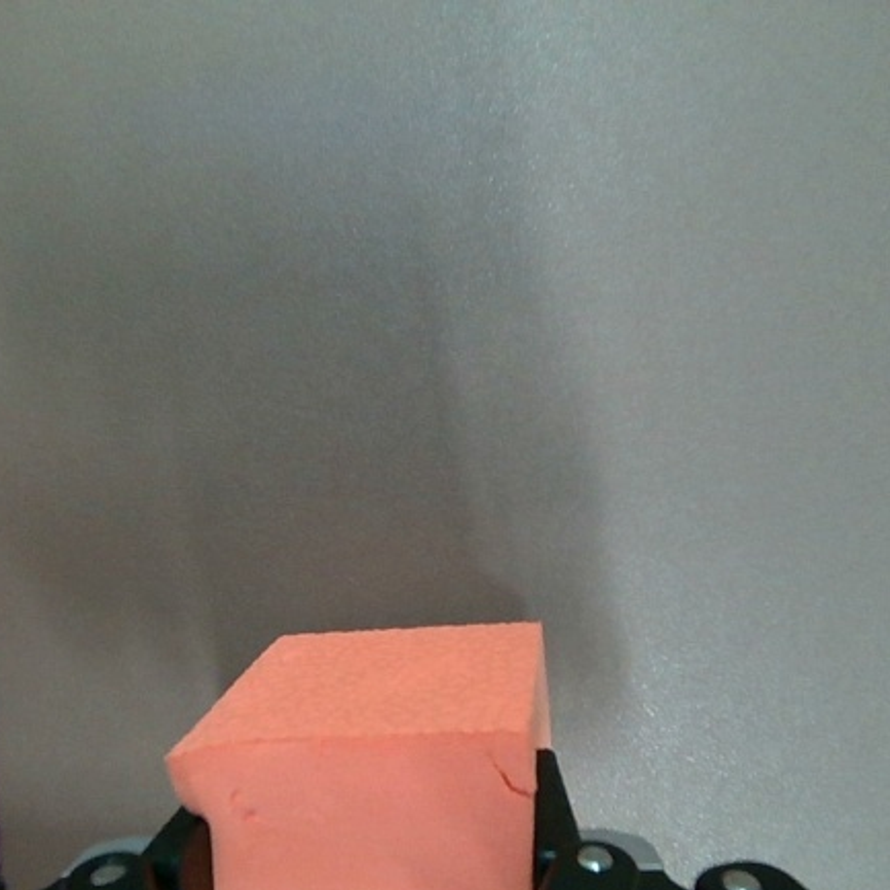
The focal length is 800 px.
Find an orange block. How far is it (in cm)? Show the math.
Pixel: (358, 775)
Edges: (207, 819), (533, 802)
Apparent size = sqrt((533 - 207)^2 + (819 - 802)^2) = 326 px
True size ≈ 5.1 cm
Distance from the camera = focal length * true size / apparent size = 800 * 5.1 / 326 = 12.5 cm
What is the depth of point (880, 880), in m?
0.181
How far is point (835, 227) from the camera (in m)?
0.185
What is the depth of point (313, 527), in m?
0.191
